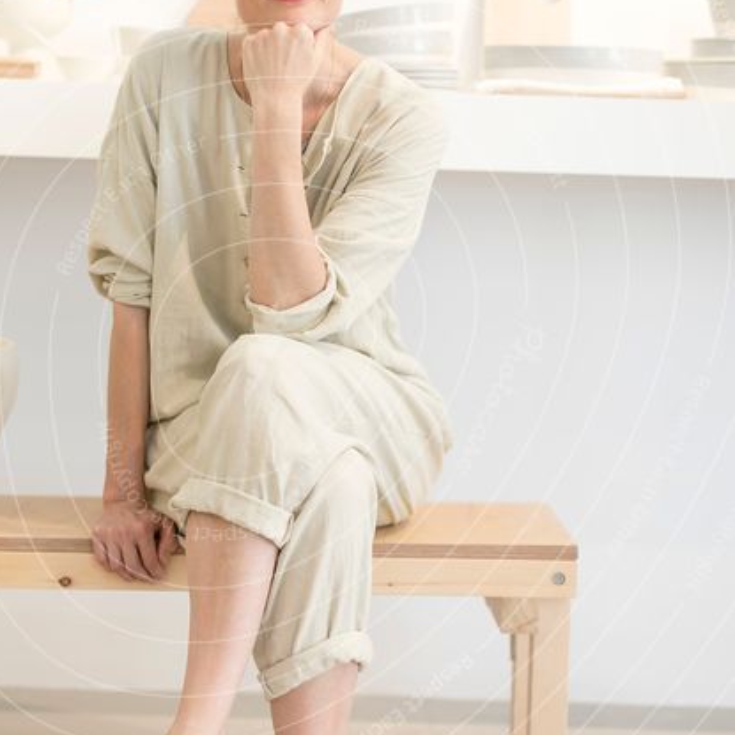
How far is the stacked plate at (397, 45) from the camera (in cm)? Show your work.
Edge pixels: (337, 34), (457, 34)
Actual size ~ 11.8 cm
Size in the image = 457 - 337 = 120 px
Focal length ~ 1890 px
Distance from the camera = focal length * actual size / size in the image = 1890 * 11.8 / 120 = 185.8 cm
